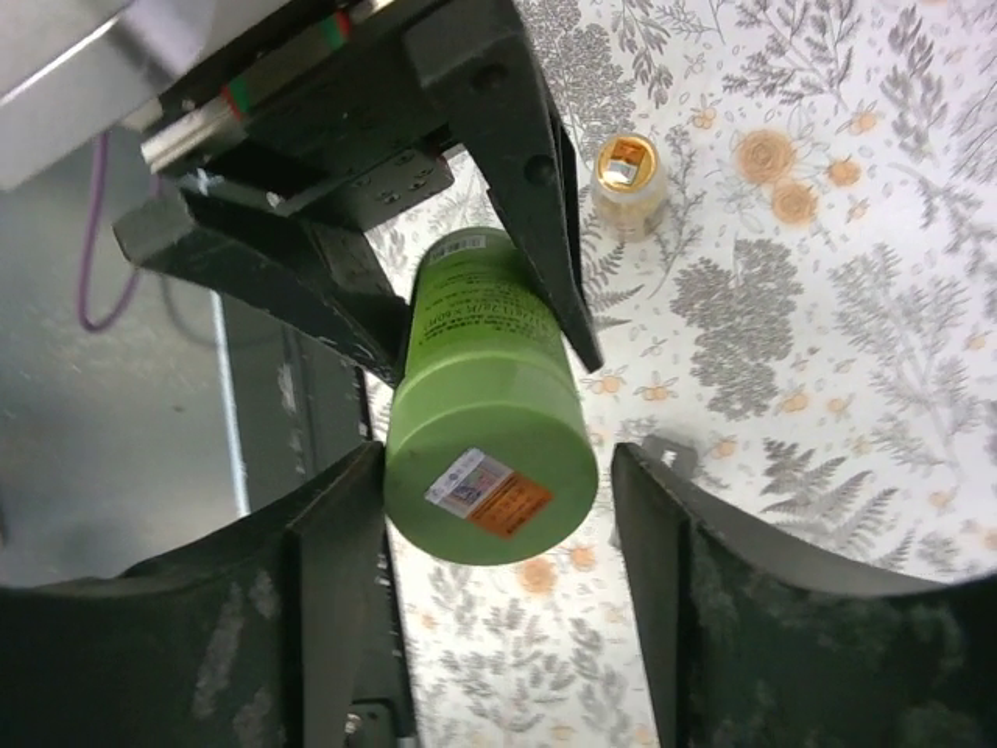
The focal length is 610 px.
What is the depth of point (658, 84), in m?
0.462
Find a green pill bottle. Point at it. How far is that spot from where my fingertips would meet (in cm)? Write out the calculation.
Where the fingertips would meet: at (497, 460), depth ≈ 14.9 cm
Green pill bottle: at (489, 471), depth ≈ 13.7 cm
Ahead = object depth − fingertip depth = 13.7 − 14.9 = -1.2 cm
Right of the fingertips ≈ -0.2 cm
Down from the fingertips ≈ 0.1 cm
Total distance = √(ahead² + right² + down²) = √((-1.2)² + (-0.2)² + 0.1²) = 1.2 cm
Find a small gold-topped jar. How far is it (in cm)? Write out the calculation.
Pixel: (628, 175)
Edges: (592, 187), (664, 187)
Apparent span = 664 − 592 = 72 px
True span ≈ 4.5 cm
Distance from the camera = focal length × true span / apparent span = 610 × 4.5 / 72 = 38.1 cm
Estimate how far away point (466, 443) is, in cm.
13.3
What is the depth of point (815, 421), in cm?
42.7
